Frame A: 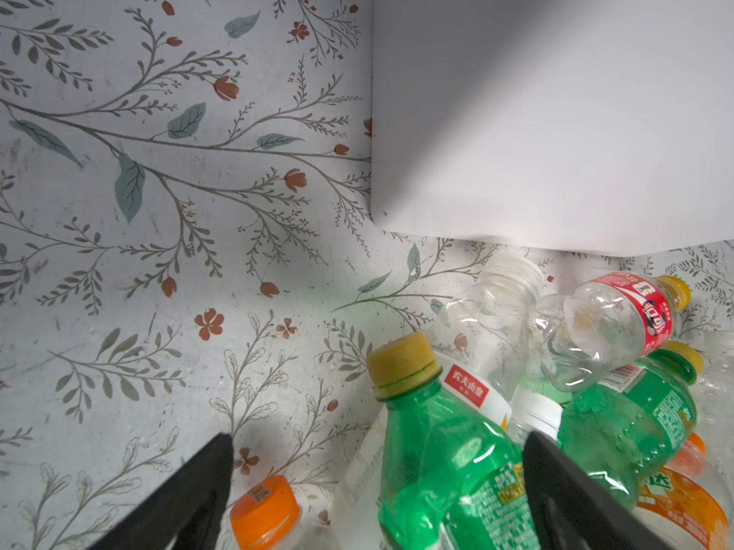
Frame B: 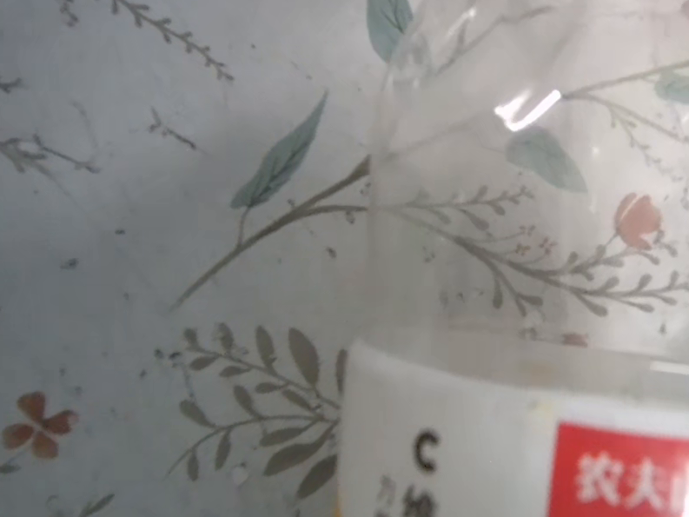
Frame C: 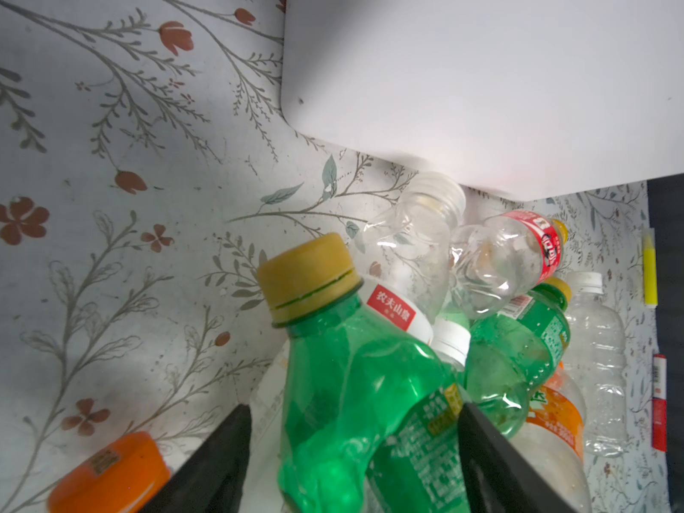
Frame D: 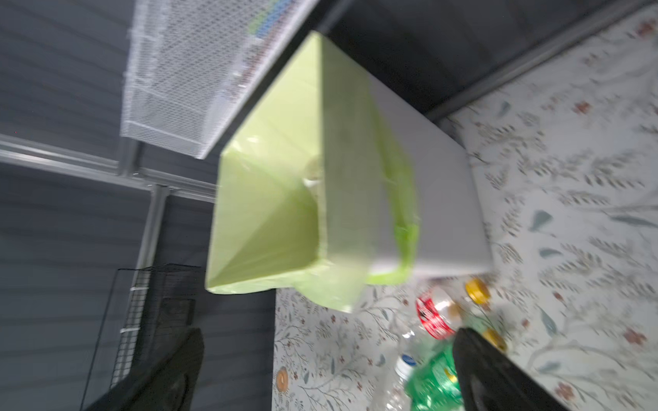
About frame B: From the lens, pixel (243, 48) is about 5 inches away.
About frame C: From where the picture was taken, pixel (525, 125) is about 6 inches away.
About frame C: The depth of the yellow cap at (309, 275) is 3 inches.
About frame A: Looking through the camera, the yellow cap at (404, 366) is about 5 inches away.
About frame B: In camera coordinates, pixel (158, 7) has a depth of 5 inches.
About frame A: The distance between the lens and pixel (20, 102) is 7 inches.
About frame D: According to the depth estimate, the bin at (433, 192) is 12 inches from the camera.
